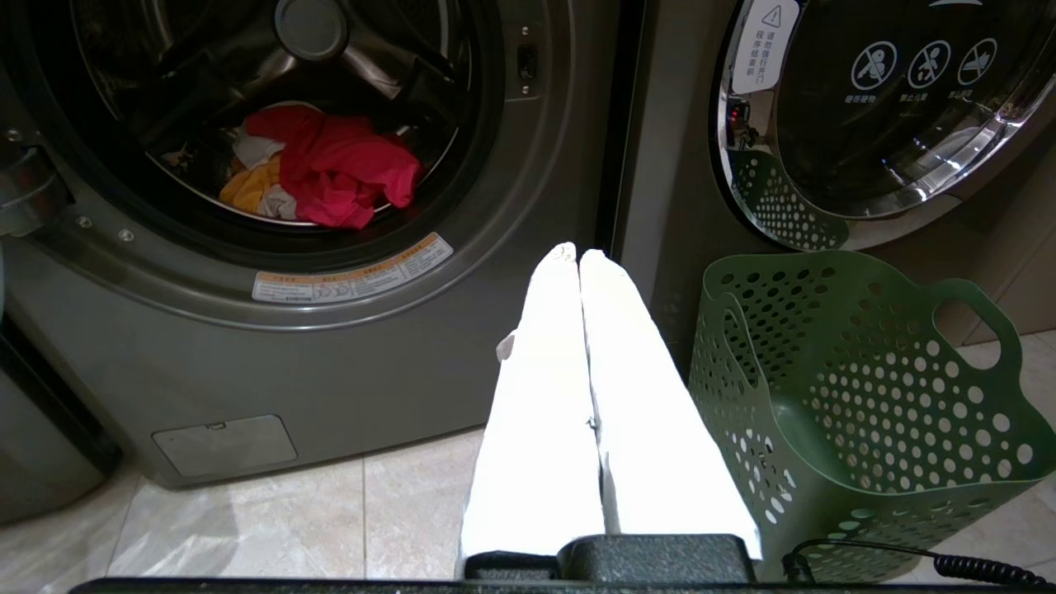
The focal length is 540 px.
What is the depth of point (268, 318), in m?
0.637
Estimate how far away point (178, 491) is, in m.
0.792
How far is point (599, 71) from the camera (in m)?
0.581
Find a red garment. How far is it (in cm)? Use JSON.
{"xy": [346, 166], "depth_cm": 69.1}
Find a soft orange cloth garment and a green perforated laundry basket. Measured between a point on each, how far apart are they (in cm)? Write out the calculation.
Soft orange cloth garment: at (254, 180), depth ~ 72.4 cm
Green perforated laundry basket: at (885, 440), depth ~ 73.7 cm
Gap across the image ~ 93.3 cm
Depth gap = 73.7 - 72.4 = 1.3 cm
Total distance = sqrt(gap across the image**2 + depth gap**2) = sqrt(93.3**2 + 1.3**2) = 93.3 cm
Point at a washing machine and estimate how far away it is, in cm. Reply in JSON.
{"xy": [834, 114], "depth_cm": 63.8}
